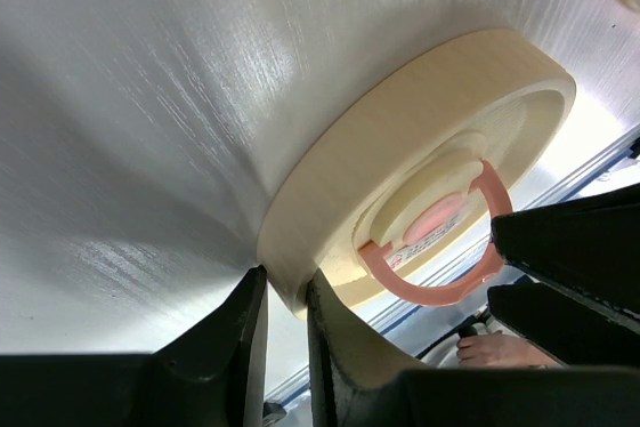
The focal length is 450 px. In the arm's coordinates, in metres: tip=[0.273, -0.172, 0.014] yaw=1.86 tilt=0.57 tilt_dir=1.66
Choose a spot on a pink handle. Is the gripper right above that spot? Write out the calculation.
Pink handle: at (438, 296)
Spot straight below the gripper: (275, 265)
Error right in the image ≈ 0.041 m
Error up in the image ≈ -0.005 m
Image right, in the arm's axes = (cos(yaw), sin(yaw)) = (cos(1.86), sin(1.86)) = (-0.285, 0.958)
Image up, in the arm's axes = (-sin(yaw), cos(yaw)) = (-0.958, -0.285)
Move = error right * image right + error up * image up = 0.041 * (-0.285, 0.958) + (-0.005) * (-0.958, -0.285) = (-0.007, 0.041) m
Target = tip + move = (0.273, -0.172) + (-0.007, 0.041) = (0.266, -0.131) m
Length of the move = sqrt((-0.007)^2 + 0.041^2) = 0.042 m
Lined up (within 0.02 m)? 0.042 >= 0.02, so no
